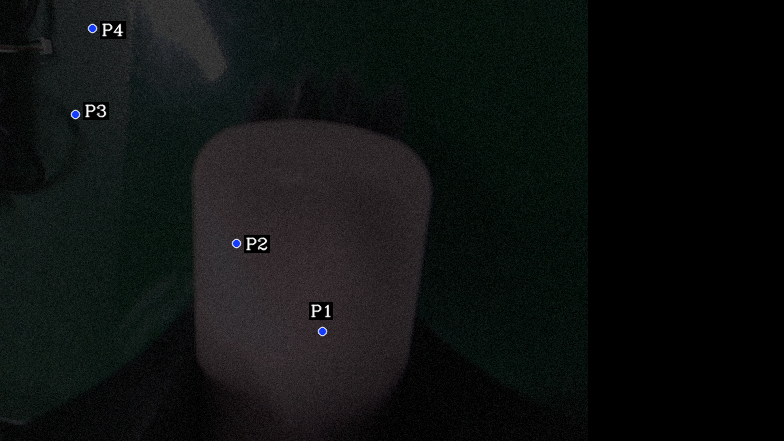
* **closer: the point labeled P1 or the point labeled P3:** The point labeled P1.
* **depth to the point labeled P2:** 8.2 centimeters.
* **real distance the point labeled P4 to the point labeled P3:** 3.9 centimeters.
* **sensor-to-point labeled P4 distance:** 20.0 centimeters.
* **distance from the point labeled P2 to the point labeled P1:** 2.2 centimeters.
